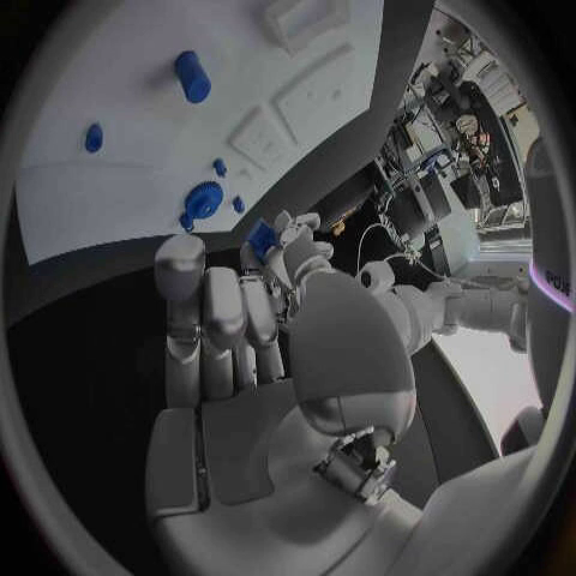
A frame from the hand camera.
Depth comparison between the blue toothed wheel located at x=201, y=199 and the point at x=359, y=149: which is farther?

The point at x=359, y=149

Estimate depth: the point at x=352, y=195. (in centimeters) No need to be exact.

Roughly 119 cm

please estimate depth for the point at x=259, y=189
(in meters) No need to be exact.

Roughly 0.30 m

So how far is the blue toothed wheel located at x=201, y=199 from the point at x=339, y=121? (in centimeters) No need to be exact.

Roughly 26 cm

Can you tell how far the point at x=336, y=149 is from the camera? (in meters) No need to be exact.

Roughly 0.32 m

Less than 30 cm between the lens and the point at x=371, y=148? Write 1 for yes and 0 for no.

0

